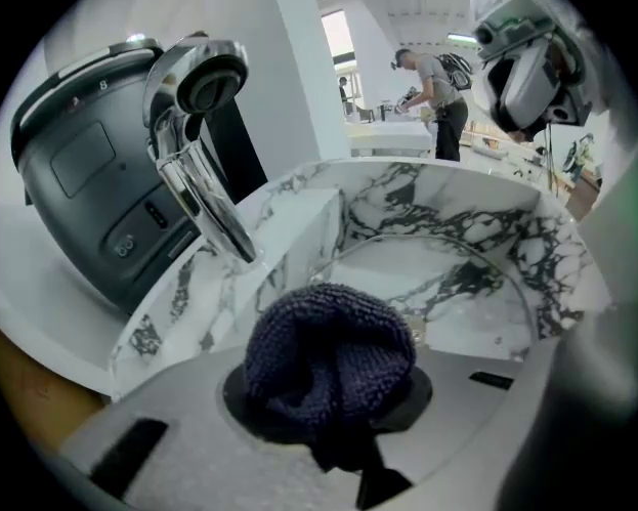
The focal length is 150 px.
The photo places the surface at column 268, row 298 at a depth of 161 mm.
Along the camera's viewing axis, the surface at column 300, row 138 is 343 mm out.
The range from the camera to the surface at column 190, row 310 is 144 mm.
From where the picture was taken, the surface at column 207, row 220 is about 119 mm away.
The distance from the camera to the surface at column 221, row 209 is 130 mm.
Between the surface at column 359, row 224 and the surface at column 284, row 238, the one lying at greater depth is the surface at column 359, row 224.
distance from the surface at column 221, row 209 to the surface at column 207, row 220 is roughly 18 mm
